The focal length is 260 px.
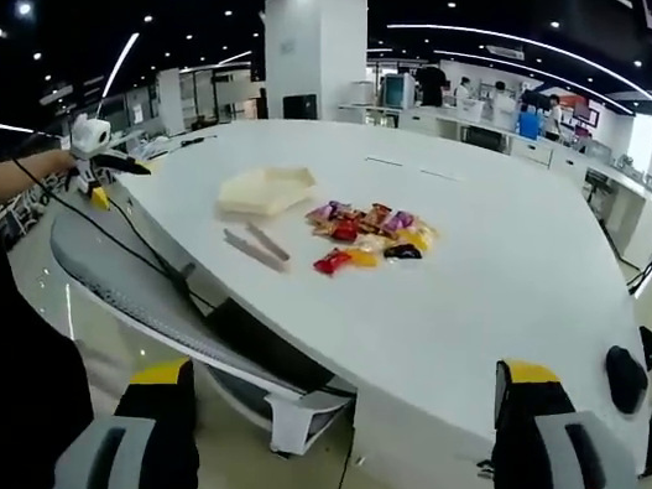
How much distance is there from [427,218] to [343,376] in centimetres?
31.6

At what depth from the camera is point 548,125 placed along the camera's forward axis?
135.80 inches

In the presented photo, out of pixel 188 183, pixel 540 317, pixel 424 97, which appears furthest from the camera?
pixel 424 97

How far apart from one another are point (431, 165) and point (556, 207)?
15.32 inches

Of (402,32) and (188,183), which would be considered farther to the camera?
(402,32)

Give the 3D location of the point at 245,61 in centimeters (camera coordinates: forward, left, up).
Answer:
(545.4, 221.6, 483.5)

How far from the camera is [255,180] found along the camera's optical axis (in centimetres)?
58.5

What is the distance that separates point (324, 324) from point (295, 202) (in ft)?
0.910

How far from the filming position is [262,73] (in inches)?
126.80

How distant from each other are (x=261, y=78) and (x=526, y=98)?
522.2 cm

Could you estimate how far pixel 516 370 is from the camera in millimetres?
76

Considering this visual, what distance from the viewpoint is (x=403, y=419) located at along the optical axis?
0.187 metres

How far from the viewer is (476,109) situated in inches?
74.35

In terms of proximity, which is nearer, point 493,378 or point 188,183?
point 493,378

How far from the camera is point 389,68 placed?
220.07 inches

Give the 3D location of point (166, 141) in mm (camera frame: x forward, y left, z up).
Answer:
(1369, 1040, 661)

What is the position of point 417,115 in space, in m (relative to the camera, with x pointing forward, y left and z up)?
(2.277, -0.893, 1.297)

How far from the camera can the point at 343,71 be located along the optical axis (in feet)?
9.511

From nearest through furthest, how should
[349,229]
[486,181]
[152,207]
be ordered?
[349,229], [152,207], [486,181]

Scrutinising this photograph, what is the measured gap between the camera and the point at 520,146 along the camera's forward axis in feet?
5.654

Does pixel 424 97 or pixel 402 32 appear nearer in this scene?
pixel 424 97

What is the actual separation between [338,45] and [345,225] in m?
3.379

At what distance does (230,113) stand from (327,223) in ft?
23.094
